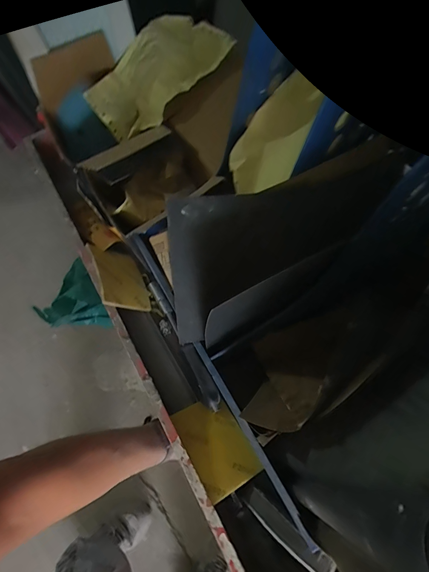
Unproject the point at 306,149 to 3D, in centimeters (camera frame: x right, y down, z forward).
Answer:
(7.3, -10.9, 26.1)

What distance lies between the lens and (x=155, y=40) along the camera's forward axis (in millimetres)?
480

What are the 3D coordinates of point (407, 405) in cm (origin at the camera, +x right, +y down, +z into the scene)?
(13.5, 8.3, 22.8)

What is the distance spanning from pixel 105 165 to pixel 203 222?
0.18 meters

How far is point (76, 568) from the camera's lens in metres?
0.56

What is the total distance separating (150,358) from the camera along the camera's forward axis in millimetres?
438

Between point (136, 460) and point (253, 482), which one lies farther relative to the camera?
point (136, 460)

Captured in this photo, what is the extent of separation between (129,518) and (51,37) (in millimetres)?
1050

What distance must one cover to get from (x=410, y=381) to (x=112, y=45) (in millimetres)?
560

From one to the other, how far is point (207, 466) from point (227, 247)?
0.23 meters

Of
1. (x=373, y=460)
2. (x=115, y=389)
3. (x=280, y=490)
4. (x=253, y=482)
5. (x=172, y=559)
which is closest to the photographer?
(x=373, y=460)

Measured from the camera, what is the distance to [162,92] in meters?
0.43

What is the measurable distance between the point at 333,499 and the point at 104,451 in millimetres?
254

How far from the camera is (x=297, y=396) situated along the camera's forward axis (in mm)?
285

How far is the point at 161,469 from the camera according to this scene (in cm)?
92.9

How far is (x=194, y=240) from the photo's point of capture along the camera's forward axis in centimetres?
28.0

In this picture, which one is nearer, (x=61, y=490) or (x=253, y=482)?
(x=61, y=490)

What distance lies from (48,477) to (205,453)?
0.505 feet

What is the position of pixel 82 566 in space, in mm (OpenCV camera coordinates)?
(-229, 486, 569)

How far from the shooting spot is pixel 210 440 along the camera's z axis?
0.37 metres

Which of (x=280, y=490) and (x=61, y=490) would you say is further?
(x=61, y=490)

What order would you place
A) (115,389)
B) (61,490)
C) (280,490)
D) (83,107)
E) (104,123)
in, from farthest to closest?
(115,389) → (83,107) → (104,123) → (61,490) → (280,490)

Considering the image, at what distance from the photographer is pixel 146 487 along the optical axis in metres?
0.91
